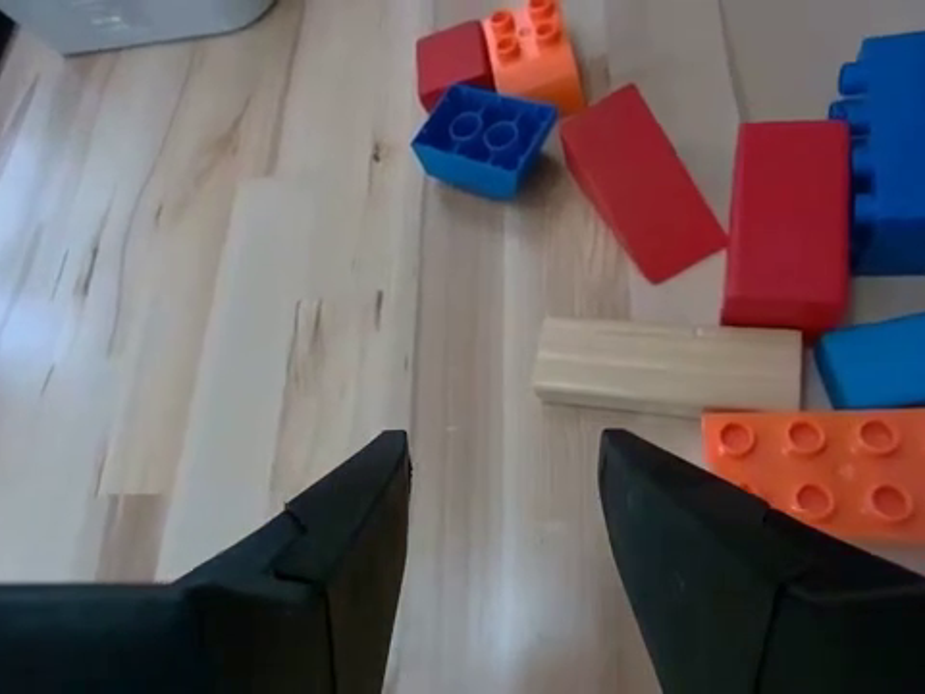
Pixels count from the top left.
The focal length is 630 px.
If the orange brick @ [536, 70] were moved slightly rightward in the frame, would it get farther from the long blue block @ [908, 213] in the image?
No
A sideways reach starts at the orange brick @ [536, 70] and ends at the long blue block @ [908, 213]. Which image direction is that, left or right?
Right
If the long blue block @ [908, 213] were picked up and set down right beside the orange brick @ [536, 70], would it have moved mostly away from the camera or toward the camera?
Away from the camera
